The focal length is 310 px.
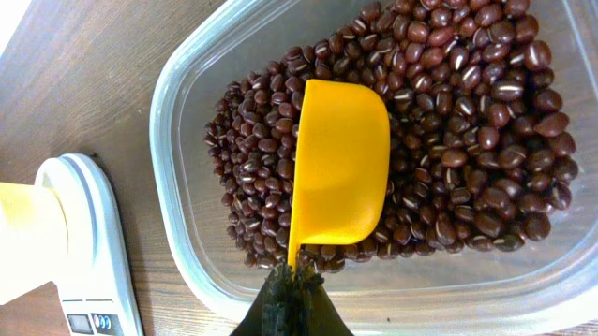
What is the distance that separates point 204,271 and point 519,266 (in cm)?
13.2

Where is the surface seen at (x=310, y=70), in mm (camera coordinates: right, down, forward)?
(5, -41, 127)

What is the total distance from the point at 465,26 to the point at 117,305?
1.126 ft

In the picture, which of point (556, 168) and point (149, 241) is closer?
point (556, 168)

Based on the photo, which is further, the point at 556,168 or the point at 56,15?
the point at 56,15

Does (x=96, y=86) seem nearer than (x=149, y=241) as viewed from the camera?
No

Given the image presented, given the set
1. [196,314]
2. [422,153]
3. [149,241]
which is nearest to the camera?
[422,153]

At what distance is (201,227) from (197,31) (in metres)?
0.162

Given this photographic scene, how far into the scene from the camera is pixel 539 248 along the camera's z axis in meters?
0.119

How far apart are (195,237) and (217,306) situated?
1.31 inches

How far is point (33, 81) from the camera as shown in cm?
45.3

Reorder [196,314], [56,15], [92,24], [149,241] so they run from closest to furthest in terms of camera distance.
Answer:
[196,314], [149,241], [92,24], [56,15]

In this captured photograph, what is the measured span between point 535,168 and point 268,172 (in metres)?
0.093

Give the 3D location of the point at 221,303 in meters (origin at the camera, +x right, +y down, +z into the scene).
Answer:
(-0.031, 0.055, 0.123)

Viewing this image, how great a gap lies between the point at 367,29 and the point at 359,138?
0.141ft

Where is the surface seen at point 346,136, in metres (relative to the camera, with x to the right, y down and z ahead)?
(0.016, -0.011, 0.102)

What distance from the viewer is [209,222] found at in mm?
234

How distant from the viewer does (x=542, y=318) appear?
0.064 m

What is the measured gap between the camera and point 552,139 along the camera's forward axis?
8.4 cm

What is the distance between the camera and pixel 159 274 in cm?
27.9

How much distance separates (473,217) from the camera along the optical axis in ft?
0.315

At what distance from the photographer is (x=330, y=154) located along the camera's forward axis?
3.97 inches

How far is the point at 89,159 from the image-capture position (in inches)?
12.65
